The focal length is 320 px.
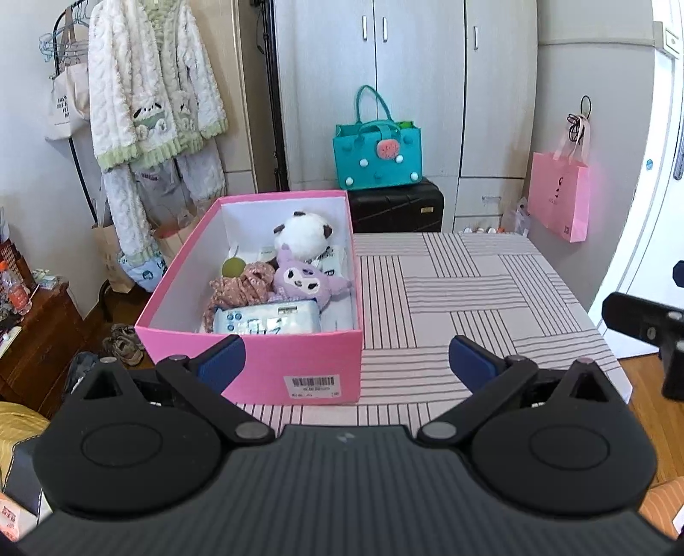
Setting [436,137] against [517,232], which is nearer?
[436,137]

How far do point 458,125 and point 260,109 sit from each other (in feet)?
2.790

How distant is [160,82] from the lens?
76.8 cm

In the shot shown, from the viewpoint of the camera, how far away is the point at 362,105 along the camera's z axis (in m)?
1.084

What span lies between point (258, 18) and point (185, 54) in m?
0.465

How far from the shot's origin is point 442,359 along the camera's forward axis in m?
0.346

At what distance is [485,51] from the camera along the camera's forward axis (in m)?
0.955

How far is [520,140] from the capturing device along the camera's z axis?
1.166 metres

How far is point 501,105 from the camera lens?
1081 mm

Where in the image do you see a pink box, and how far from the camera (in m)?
[265, 368], 0.260 m

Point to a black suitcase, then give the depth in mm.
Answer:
(396, 210), 1082 mm

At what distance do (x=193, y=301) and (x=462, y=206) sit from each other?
1250mm

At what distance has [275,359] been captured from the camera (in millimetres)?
253

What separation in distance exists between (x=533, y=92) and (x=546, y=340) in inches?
47.35

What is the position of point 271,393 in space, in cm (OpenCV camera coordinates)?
(-7.0, 12.5, 28.4)

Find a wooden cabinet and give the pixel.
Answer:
(34, 334)

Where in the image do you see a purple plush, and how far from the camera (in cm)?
(306, 280), 39.9 cm

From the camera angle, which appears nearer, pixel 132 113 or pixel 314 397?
pixel 314 397

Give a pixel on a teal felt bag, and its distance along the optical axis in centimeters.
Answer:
(378, 158), 102.6 centimeters

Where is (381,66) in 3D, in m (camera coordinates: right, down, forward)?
(0.135, -0.718, 1.003)

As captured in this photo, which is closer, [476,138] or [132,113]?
[132,113]

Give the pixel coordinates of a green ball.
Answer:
(233, 268)

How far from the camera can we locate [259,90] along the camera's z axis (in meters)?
1.229
